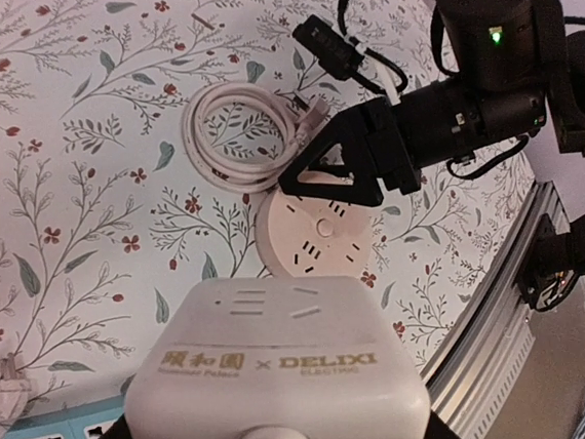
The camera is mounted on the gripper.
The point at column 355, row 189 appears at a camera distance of 9.2 inches.
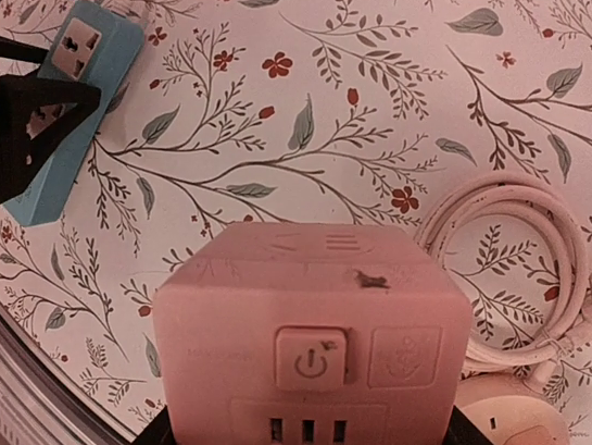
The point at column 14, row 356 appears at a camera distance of 10.4 inches.
